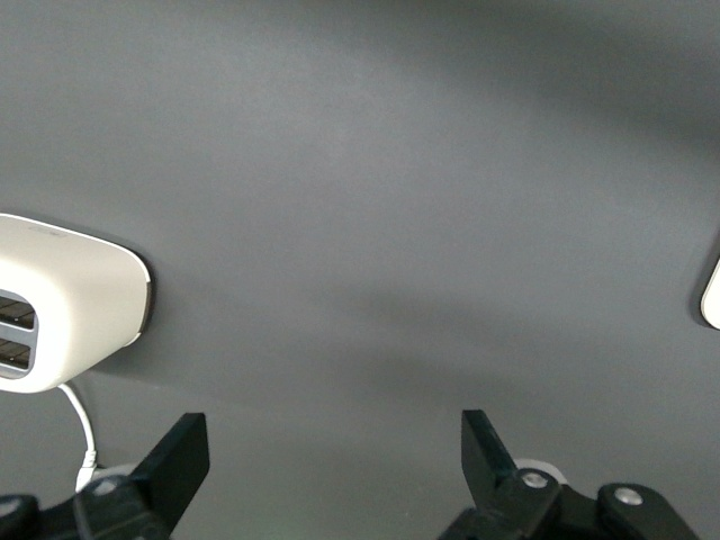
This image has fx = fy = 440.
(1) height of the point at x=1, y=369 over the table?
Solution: The point at x=1, y=369 is 15.8 centimeters above the table.
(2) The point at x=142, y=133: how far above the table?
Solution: Measured up from the table, the point at x=142, y=133 is at 0.0 centimeters.
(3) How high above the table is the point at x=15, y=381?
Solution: The point at x=15, y=381 is 16.3 centimeters above the table.
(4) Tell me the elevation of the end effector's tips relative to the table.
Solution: The tool tip's height over the table is 38.8 centimeters.
